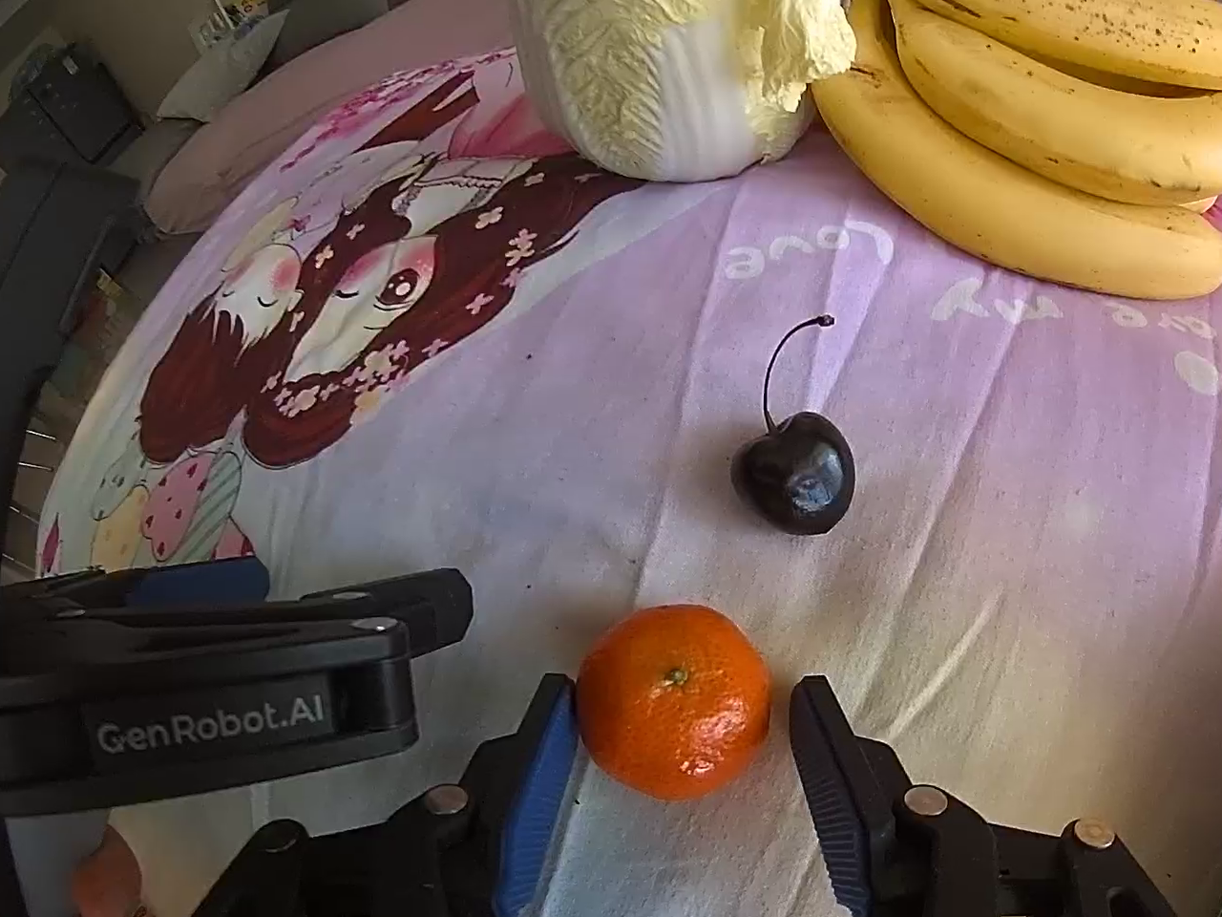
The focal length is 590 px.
> open gripper how much for the tangerine at x=675, y=694, in mm?
about 39 mm
> The dark cherry at x=791, y=475 and the cartoon-print cloth: which is further from the camera?
the cartoon-print cloth
